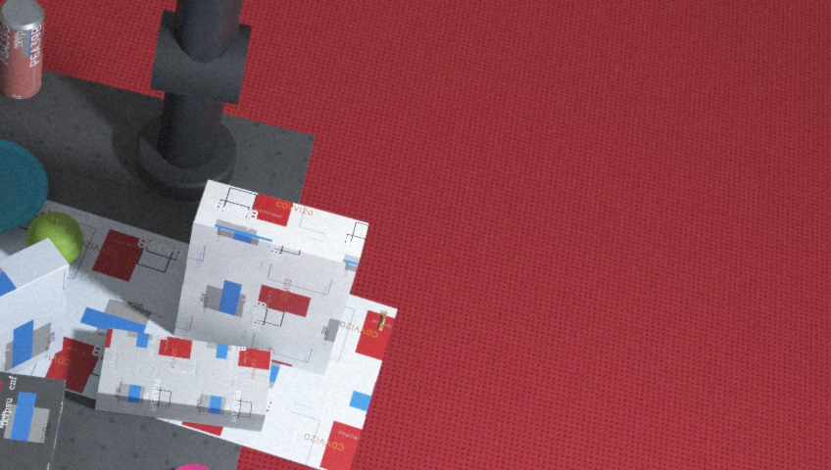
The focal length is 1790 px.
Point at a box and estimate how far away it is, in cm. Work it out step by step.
Pixel: (184, 380)
Endpoints: (101, 368), (268, 392)
Span in pixels = sqrt((268 - 101)^2 + (392 - 368)^2) = 169 px
Actual span: about 18.4 cm
Depth = focal length * actual span / span in pixels = 1790 * 18.4 / 169 = 194.9 cm
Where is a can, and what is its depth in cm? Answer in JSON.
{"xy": [21, 48], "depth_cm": 212.0}
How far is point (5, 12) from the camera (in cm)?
210.1
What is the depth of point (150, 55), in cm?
308.6
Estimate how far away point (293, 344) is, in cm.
201.3
